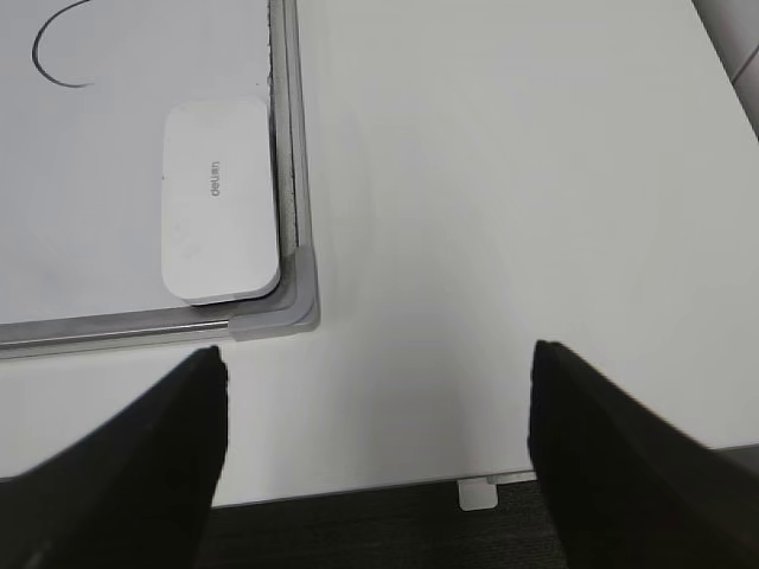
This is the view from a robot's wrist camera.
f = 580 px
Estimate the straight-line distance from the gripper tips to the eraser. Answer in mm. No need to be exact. 229 millimetres
